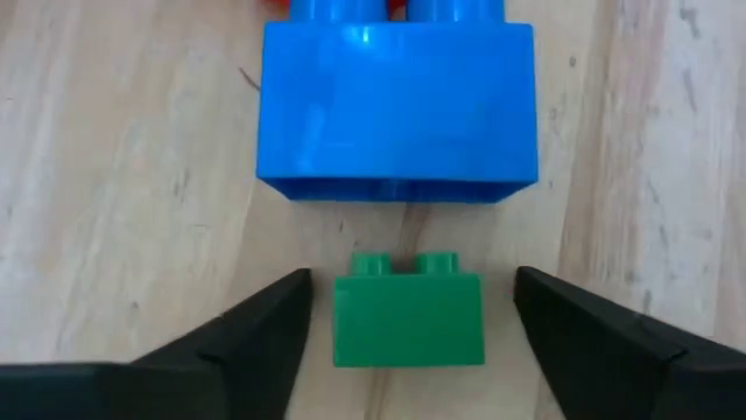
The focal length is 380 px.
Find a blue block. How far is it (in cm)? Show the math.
Pixel: (396, 106)
Edge pixels: (260, 102), (535, 102)
Span in pixels = 535 - 260 = 275 px
Physical span ≈ 6.5 cm
Depth = focal length * physical span / span in pixels = 380 * 6.5 / 275 = 9.0 cm
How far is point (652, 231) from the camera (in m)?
0.115
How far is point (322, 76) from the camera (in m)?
0.090
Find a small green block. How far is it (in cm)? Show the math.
Pixel: (408, 308)
Edge pixels: (333, 311), (482, 309)
Span in pixels = sqrt((482 - 333)^2 + (311 - 309)^2) = 149 px
Physical span ≈ 3.3 cm
Depth = focal length * physical span / span in pixels = 380 * 3.3 / 149 = 8.4 cm
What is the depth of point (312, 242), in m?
0.117
